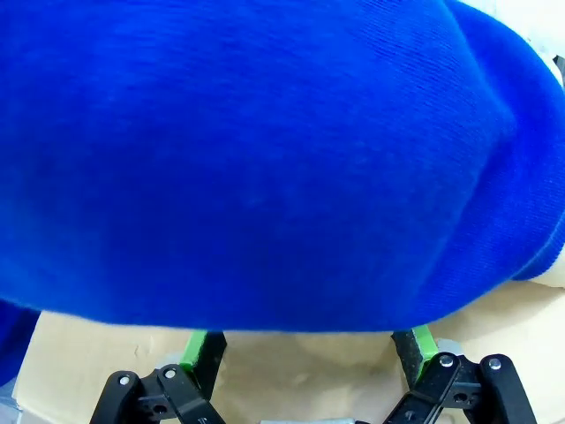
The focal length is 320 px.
**Please tell me the depth of the spot at pixel <560, 308> as seen from the camera.**
21.4 cm.

**How far apart are the spot at pixel <537, 42> and the spot at pixel <38, 402> in real space, point to point?**
87.0 cm.

**The spot at pixel <537, 42> and the spot at pixel <38, 402>: which of them is farther from the lens?**
The spot at pixel <537, 42>.

